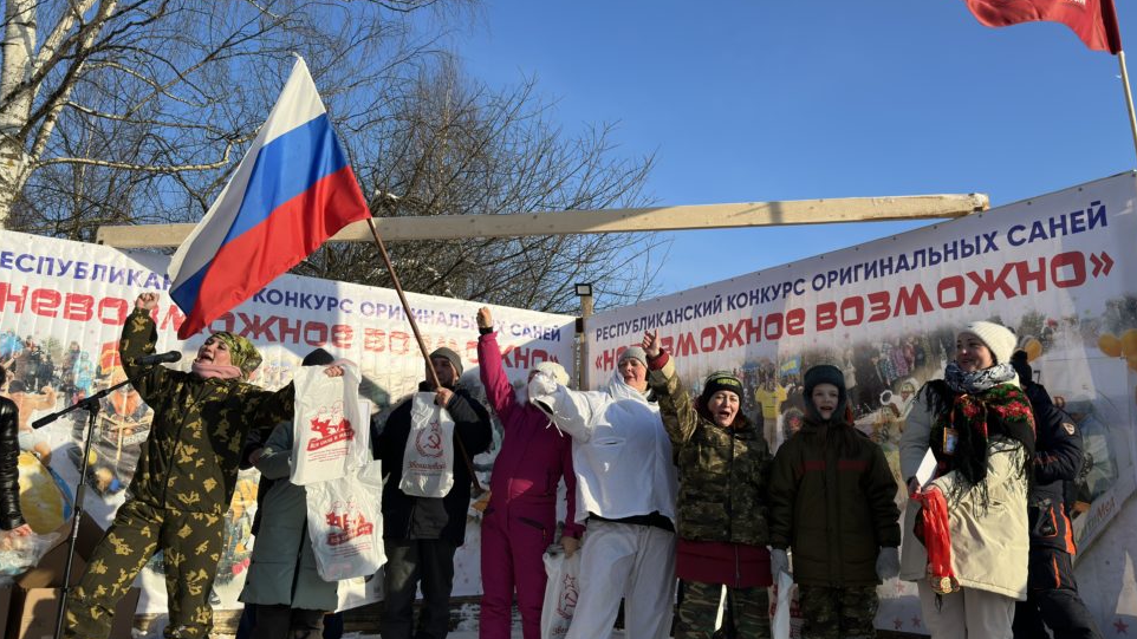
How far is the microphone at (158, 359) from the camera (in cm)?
427.0
